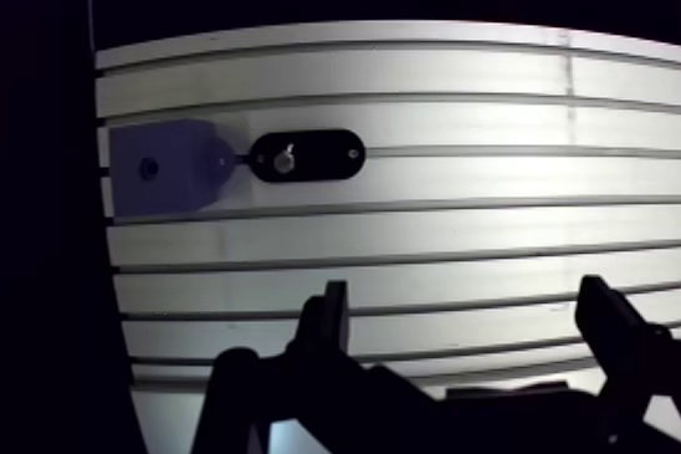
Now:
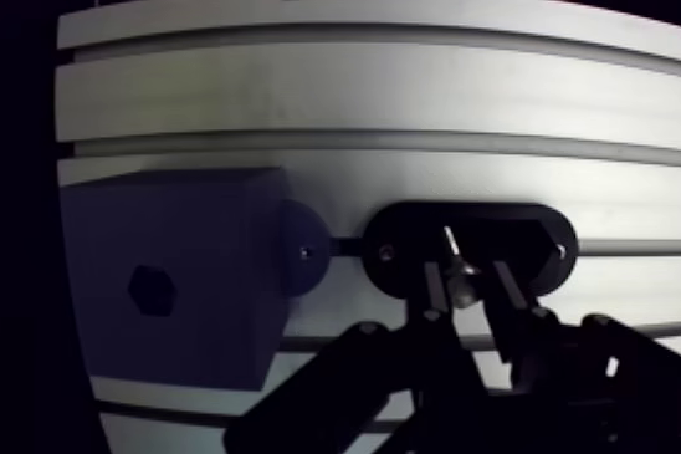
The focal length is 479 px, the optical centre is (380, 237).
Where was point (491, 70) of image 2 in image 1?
[315, 62]
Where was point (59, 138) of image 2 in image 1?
[98, 115]
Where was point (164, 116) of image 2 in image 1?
[154, 101]
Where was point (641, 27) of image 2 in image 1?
[408, 24]
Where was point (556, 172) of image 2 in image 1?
[355, 111]
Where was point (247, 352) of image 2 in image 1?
[189, 193]
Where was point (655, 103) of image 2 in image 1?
[419, 66]
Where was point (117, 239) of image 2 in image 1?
[134, 148]
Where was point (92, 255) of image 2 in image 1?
[122, 157]
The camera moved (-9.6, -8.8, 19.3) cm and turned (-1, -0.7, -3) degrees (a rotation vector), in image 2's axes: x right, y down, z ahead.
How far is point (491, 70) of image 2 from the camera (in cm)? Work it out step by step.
Match in image 1: (315, 62)
Lens distortion: too large to triangulate
Estimated depth ≈ 20.9 cm
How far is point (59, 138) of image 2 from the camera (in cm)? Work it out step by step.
Match in image 1: (98, 115)
Lens distortion: too large to triangulate
Estimated depth ≈ 20.5 cm
